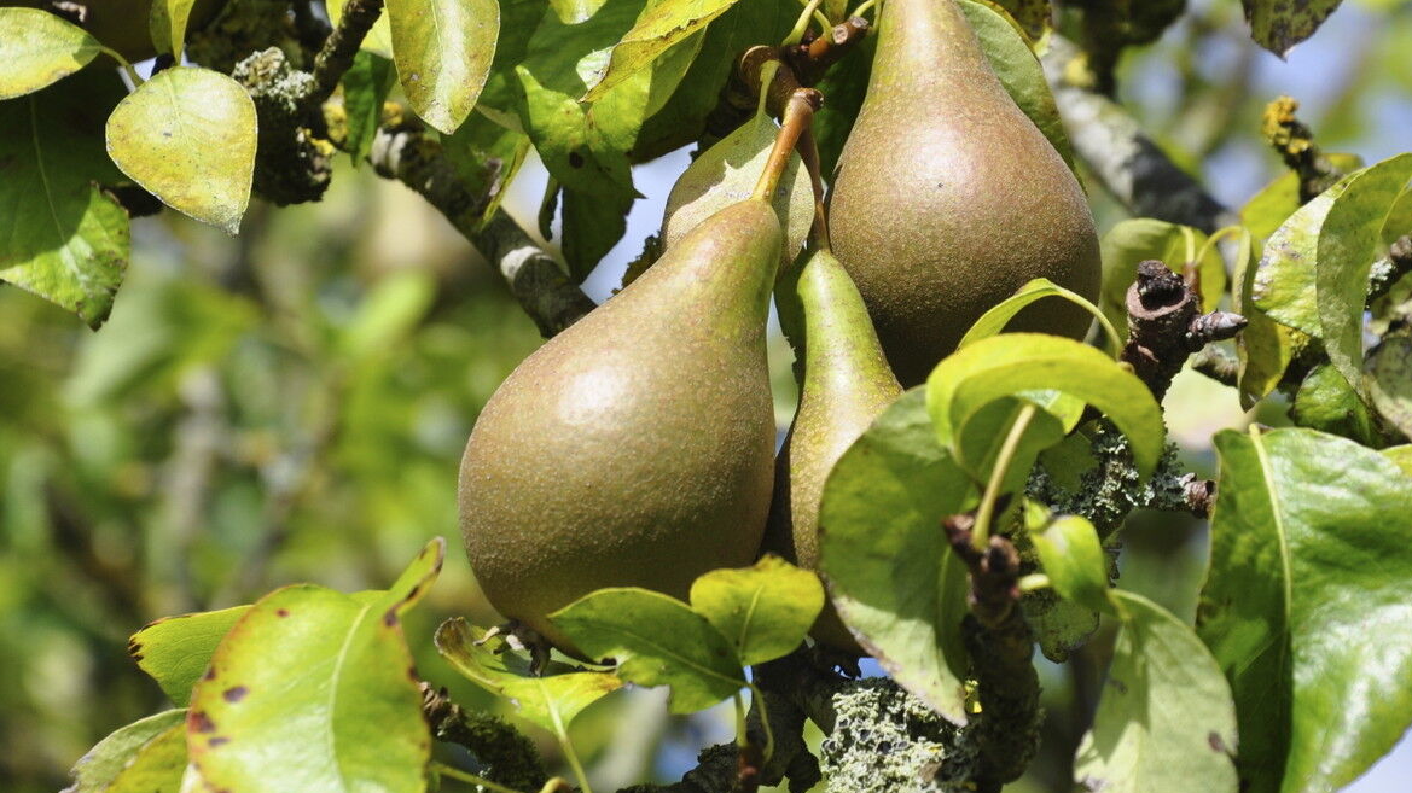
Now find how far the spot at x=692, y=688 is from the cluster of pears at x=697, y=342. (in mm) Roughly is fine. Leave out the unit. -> 73
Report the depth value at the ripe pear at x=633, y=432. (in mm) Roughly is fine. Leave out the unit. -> 538
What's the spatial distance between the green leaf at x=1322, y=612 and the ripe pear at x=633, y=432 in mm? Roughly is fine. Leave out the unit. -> 143
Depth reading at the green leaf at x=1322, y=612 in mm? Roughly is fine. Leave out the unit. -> 520
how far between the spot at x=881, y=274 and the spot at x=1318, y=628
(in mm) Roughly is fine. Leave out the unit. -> 122
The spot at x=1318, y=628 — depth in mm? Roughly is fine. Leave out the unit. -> 519
